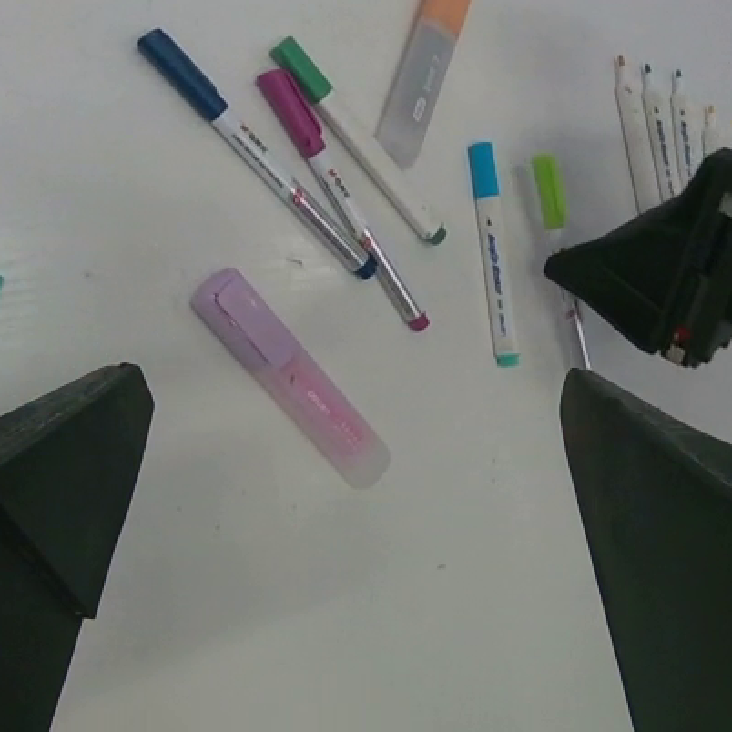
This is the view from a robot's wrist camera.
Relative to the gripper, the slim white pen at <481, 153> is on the right.
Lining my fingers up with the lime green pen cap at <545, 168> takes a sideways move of 10.1 centimeters to the right.
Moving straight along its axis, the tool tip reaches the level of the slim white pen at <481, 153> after 22.4 centimeters.
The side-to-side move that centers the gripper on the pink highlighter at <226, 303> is 5.5 centimeters to the left.
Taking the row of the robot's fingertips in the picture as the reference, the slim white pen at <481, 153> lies above it.
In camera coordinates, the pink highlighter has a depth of 28.2 centimeters.
